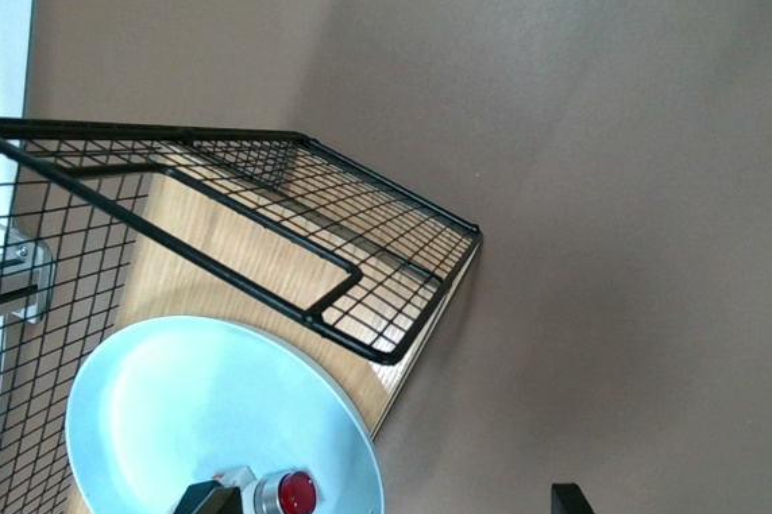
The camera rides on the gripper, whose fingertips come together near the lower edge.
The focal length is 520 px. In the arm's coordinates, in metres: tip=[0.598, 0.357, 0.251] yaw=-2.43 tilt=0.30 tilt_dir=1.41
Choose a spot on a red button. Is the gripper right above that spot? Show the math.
Red button: pixel (298, 498)
Going straight down, the gripper lands at: (489, 284)
Error right in the image ≈ -0.078 m
Error up in the image ≈ -0.071 m
Image right, in the arm's axes = (cos(yaw), sin(yaw)) = (cos(-2.43), sin(-2.43)) = (-0.757, -0.653)
Image up, in the arm's axes = (-sin(yaw), cos(yaw)) = (0.653, -0.757)
Move = error right × image right + error up × image up = -0.078 × (-0.757, -0.653) + (-0.071) × (0.653, -0.757) = (0.013, 0.105) m
New position = tip + move = (0.598, 0.357) + (0.013, 0.105) = (0.611, 0.462) m
Distance to move = √(0.013² + 0.105²) = 0.106 m
Lined up (within 0.02 m)? 0.106 ≥ 0.02, so no
